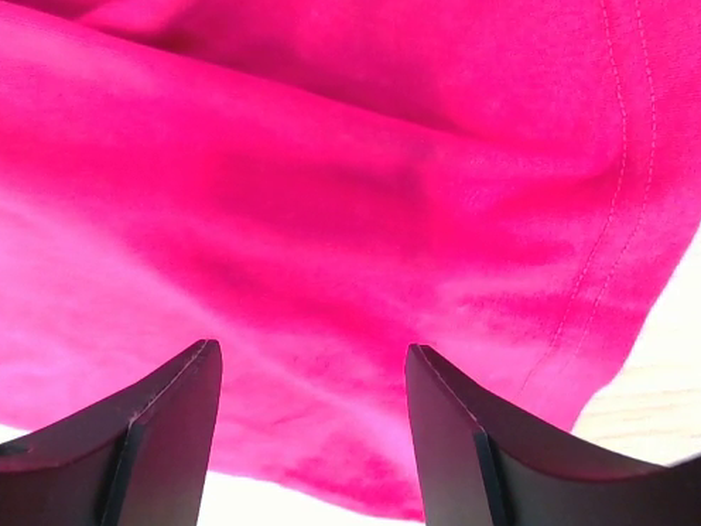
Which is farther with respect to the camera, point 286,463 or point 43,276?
point 286,463

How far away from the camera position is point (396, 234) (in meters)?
0.17

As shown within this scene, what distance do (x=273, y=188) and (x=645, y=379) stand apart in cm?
13.6

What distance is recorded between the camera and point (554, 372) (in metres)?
0.18

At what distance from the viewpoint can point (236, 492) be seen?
0.24 metres

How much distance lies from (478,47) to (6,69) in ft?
0.42

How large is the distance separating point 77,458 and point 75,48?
0.398 feet

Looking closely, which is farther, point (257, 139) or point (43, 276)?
point (43, 276)

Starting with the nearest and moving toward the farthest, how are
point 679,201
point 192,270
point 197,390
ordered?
point 197,390 < point 679,201 < point 192,270

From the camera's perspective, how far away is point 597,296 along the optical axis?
0.17 meters

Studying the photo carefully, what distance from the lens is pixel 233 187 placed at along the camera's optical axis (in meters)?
0.16

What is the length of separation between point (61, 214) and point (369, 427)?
13.1 cm

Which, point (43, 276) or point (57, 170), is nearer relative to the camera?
point (57, 170)

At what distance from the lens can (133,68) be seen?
0.15 meters

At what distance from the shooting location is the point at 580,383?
18.1 centimetres

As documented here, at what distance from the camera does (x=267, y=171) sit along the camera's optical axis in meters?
0.16

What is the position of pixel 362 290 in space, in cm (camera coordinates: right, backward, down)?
(0.4, -17.6, 0.9)

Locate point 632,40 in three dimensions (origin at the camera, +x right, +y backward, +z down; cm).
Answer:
(6.5, -13.3, -5.1)

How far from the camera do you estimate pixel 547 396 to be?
187 millimetres

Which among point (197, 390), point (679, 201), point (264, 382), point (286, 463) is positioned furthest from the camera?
point (286, 463)

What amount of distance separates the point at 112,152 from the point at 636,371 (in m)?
0.18

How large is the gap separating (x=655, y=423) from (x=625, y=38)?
130 millimetres

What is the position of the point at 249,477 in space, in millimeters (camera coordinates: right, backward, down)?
(-43, -230, 92)
